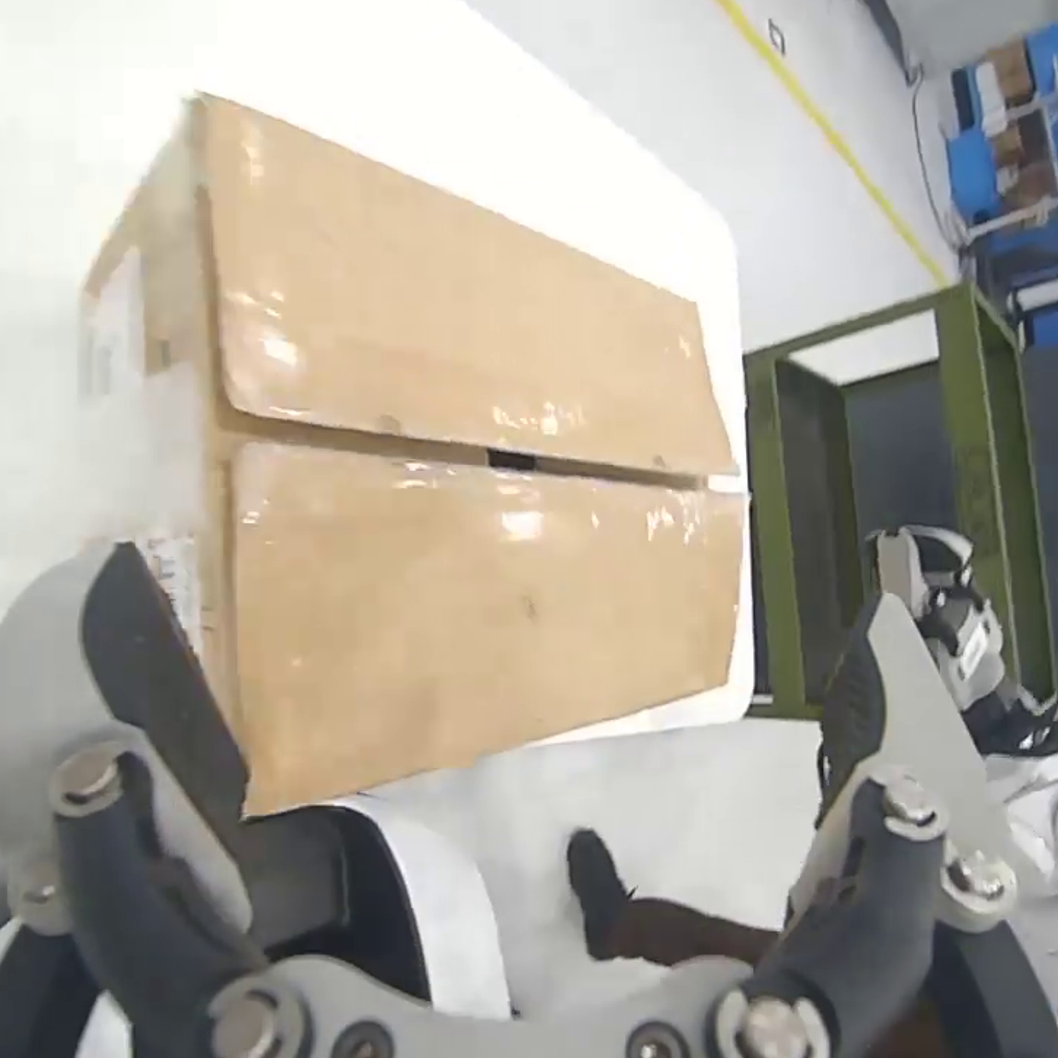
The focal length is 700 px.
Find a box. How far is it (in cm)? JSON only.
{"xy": [462, 539], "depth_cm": 27.5}
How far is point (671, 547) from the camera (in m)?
0.378
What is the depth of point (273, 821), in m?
0.759
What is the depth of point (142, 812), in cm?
7.9
